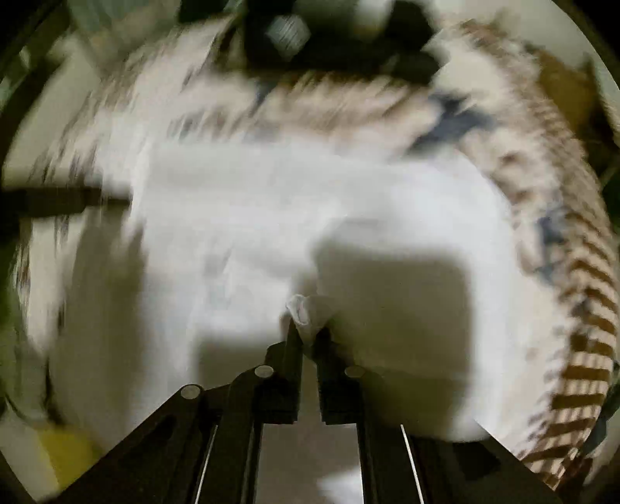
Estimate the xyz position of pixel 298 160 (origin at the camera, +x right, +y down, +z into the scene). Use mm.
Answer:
(-8, -82, 179)

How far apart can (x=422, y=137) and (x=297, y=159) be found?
0.122 metres

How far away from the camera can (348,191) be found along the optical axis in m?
0.163

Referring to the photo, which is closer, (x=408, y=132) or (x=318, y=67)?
(x=408, y=132)

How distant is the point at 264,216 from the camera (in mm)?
158

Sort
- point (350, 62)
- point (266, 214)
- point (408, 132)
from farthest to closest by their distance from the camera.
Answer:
point (350, 62), point (408, 132), point (266, 214)

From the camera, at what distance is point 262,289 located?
142 millimetres

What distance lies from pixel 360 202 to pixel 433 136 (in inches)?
4.69

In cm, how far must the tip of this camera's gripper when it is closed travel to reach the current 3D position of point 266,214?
8.1

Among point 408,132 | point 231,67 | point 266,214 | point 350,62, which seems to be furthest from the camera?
point 231,67

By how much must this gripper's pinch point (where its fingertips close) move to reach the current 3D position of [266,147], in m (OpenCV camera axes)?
(-0.039, -0.138, 0.061)

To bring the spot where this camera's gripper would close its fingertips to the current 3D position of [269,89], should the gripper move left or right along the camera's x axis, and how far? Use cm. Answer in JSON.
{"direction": "left", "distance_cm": 5.0}

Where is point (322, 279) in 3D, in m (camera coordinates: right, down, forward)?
(0.008, 0.010, 0.141)

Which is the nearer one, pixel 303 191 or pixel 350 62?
pixel 303 191

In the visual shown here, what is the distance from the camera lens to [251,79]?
25.5 cm

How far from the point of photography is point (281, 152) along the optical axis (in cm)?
18.5

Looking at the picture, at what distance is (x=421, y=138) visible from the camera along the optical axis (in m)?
0.183

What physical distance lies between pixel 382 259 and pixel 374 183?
0.060 meters

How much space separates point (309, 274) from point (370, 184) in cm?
8.1

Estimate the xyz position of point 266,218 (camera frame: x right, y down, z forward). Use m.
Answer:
(-0.029, -0.030, 0.158)

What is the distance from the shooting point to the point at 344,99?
213mm

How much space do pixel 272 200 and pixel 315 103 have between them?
0.138 m

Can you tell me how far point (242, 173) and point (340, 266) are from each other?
0.110 m

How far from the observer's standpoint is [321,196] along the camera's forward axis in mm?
162

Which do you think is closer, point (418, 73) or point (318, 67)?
point (418, 73)

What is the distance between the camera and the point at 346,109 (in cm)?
20.5
